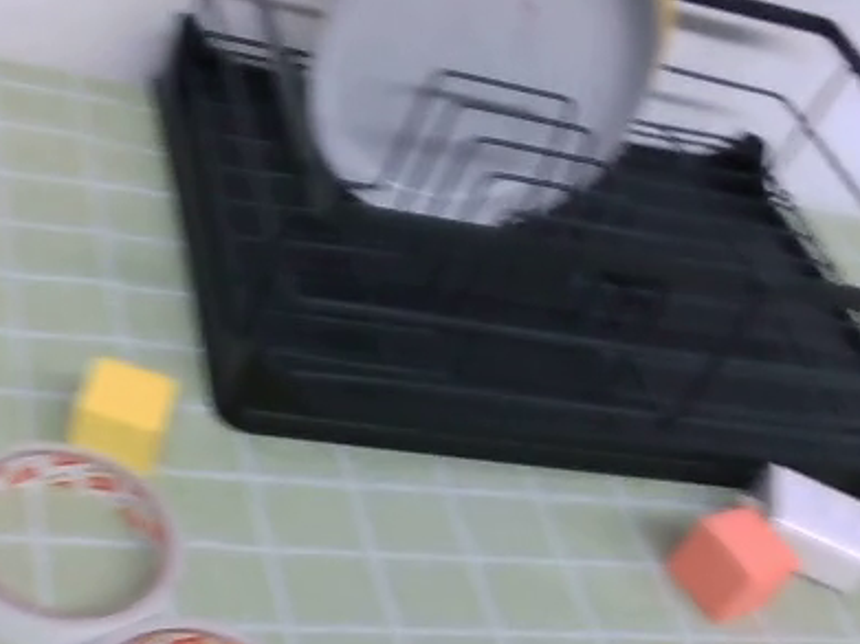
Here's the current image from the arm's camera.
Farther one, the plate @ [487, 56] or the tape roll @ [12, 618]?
The plate
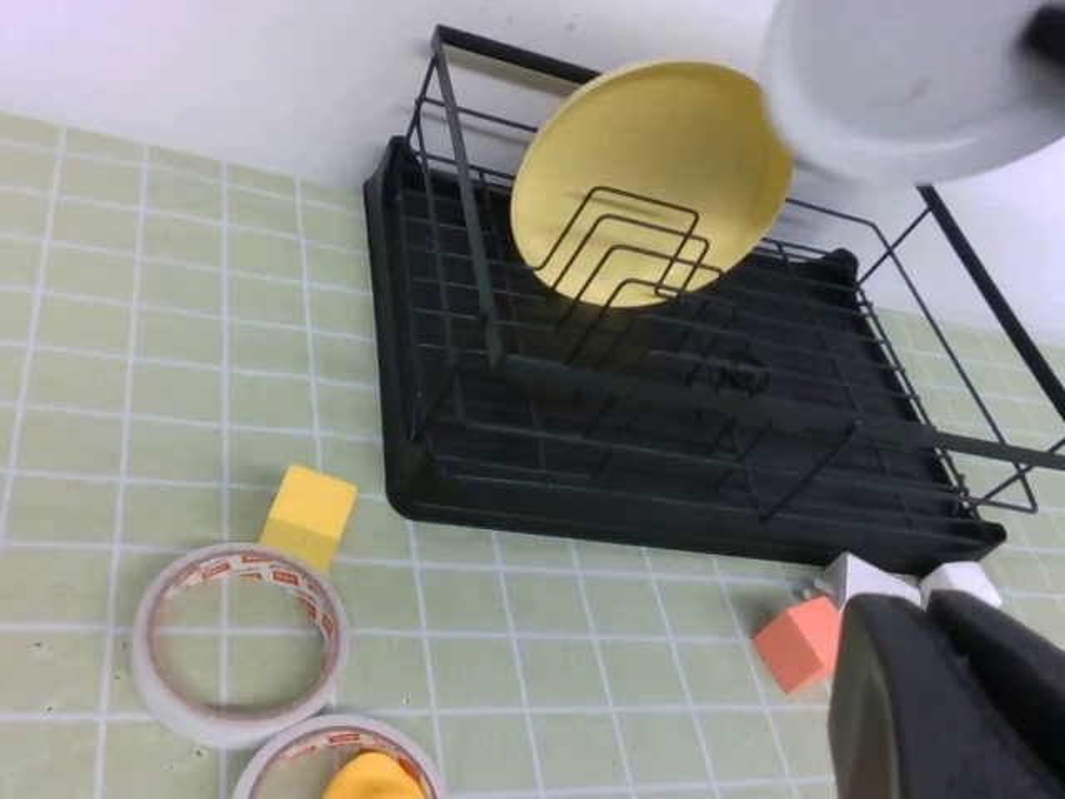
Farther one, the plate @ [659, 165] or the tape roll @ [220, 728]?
The plate
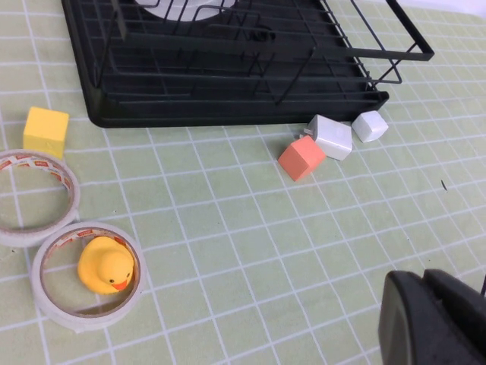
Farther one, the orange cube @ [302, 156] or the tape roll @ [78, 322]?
The orange cube
